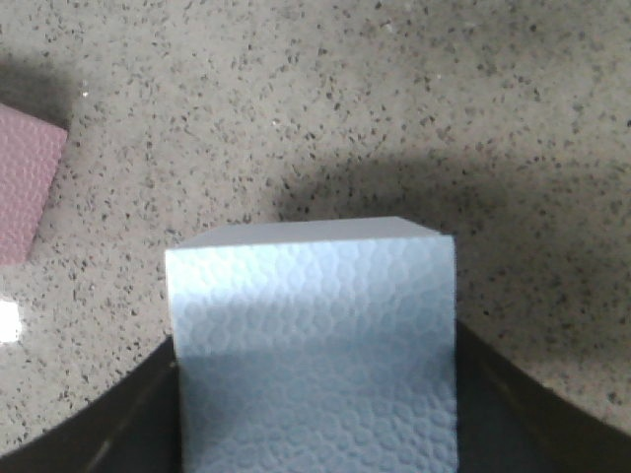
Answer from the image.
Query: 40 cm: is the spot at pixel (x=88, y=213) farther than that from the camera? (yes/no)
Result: no
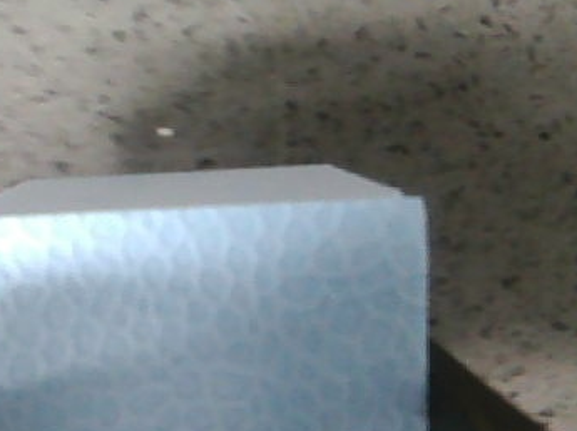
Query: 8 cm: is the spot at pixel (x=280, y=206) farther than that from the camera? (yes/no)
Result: yes
